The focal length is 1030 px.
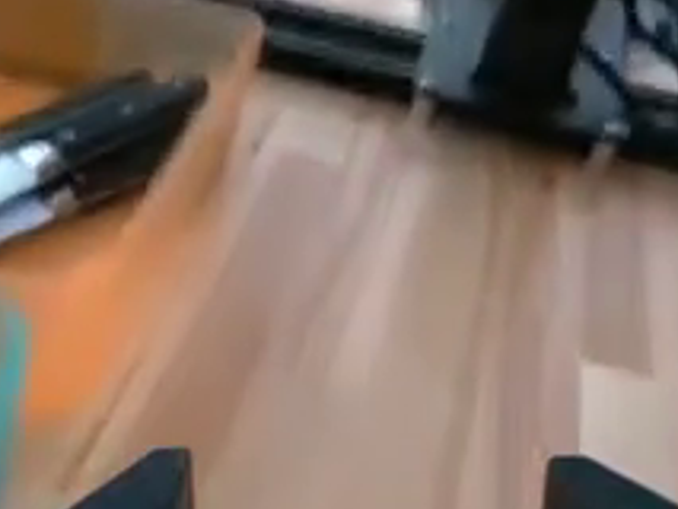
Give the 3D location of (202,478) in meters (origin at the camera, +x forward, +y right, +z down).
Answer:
(0.359, -0.049, 0.080)

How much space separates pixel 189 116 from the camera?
1.768ft

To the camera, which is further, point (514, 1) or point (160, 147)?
point (514, 1)

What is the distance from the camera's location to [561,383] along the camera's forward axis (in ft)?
1.432

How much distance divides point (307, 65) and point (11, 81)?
0.178 metres

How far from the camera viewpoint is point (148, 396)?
0.388m

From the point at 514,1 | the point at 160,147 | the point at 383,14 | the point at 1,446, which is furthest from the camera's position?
the point at 383,14

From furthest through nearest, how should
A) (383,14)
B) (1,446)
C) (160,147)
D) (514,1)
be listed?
(383,14), (514,1), (160,147), (1,446)

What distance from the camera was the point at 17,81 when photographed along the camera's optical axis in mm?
567

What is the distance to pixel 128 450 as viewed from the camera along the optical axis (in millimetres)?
363

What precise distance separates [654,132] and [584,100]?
0.045 metres

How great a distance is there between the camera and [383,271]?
483 millimetres

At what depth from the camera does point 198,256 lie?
1.538 ft

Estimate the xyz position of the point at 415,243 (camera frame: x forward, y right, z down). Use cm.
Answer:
(50.6, 3.6, -0.4)

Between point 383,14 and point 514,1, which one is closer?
point 514,1

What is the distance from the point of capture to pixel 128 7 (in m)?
0.551

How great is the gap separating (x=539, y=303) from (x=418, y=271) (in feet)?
0.189

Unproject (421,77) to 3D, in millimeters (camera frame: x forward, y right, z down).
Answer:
(624, 48, -103)

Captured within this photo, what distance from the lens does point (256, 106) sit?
59.5cm

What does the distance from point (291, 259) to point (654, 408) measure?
0.172 metres

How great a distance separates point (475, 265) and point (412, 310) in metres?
0.053

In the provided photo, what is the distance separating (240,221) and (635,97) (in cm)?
28.4

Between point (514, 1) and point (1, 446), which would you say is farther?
point (514, 1)
